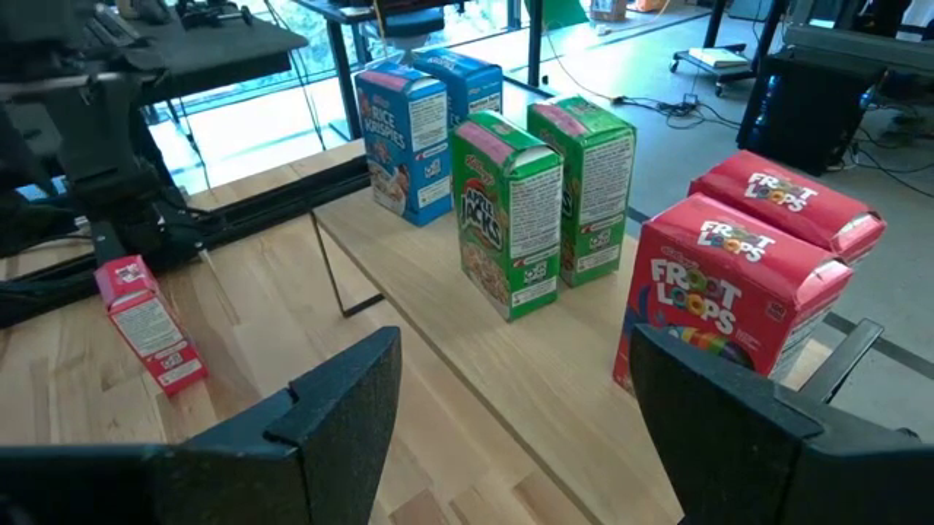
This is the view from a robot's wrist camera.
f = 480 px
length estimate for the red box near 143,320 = 14.0 centimetres
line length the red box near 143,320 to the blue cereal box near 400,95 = 30.4 centimetres
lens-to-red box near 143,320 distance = 41.8 centimetres
